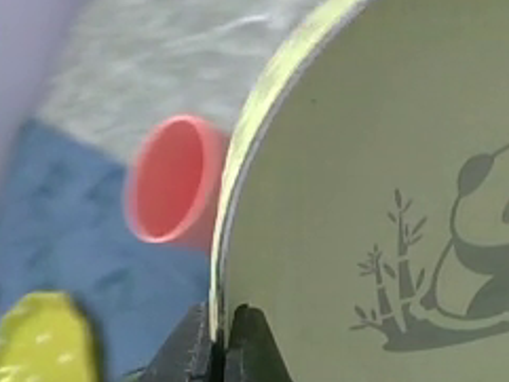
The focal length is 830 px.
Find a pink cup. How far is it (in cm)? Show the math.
Position in the image: (180, 161)
Edges: (163, 242), (185, 117)
Size in pixels = √((185 - 163)² + (242 - 117)²) = 127 px
Physical size ≈ 7.7 cm
Depth = focal length · physical size / size in pixels = 830 · 7.7 / 127 = 50.3 cm
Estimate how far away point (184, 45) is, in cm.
70.5
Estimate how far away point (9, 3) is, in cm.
86.4
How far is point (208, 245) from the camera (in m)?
0.496
